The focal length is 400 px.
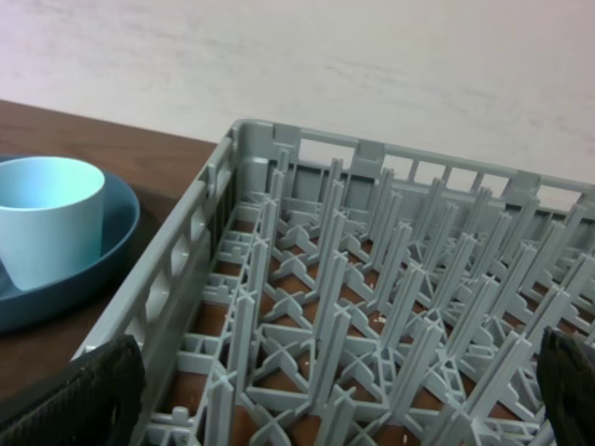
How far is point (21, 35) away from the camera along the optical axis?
0.571 metres

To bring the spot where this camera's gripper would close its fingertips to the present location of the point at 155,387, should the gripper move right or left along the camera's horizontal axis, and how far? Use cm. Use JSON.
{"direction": "left", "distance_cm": 8.9}

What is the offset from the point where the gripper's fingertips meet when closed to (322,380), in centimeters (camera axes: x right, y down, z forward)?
(0.8, 6.3, 15.4)

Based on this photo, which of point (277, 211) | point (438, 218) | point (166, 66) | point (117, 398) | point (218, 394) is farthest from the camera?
point (166, 66)

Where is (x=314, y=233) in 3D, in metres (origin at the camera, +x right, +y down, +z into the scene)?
(0.019, 0.011, 0.428)

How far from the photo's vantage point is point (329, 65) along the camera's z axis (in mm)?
539

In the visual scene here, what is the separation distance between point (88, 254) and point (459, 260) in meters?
0.297

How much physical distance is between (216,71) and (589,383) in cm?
57.2

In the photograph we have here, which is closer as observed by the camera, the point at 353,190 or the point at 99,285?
the point at 99,285

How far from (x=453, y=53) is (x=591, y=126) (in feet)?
0.754

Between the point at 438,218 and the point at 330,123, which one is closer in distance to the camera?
the point at 438,218

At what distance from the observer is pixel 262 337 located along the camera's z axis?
29.6cm

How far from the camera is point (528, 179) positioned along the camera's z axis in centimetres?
43.9

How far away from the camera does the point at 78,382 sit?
78 millimetres

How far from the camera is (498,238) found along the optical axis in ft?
1.292

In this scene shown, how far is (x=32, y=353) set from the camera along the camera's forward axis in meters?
0.274

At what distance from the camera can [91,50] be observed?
1.867 feet

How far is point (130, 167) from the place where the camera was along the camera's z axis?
1.666 feet

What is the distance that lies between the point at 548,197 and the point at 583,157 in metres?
0.106

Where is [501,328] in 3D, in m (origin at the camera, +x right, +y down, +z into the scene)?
(0.179, 0.093, 0.338)

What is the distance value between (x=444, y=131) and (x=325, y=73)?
0.618 ft

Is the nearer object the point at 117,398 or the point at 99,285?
the point at 117,398

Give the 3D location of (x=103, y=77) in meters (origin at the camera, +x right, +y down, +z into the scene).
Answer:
(-0.271, -0.205, 0.587)

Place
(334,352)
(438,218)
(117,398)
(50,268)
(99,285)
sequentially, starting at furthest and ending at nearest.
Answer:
(438,218), (99,285), (50,268), (334,352), (117,398)

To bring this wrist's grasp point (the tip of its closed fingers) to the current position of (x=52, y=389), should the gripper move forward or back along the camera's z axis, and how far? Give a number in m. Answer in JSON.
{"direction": "back", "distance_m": 0.021}

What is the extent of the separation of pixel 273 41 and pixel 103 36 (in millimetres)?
230

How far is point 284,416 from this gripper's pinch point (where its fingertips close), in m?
0.169
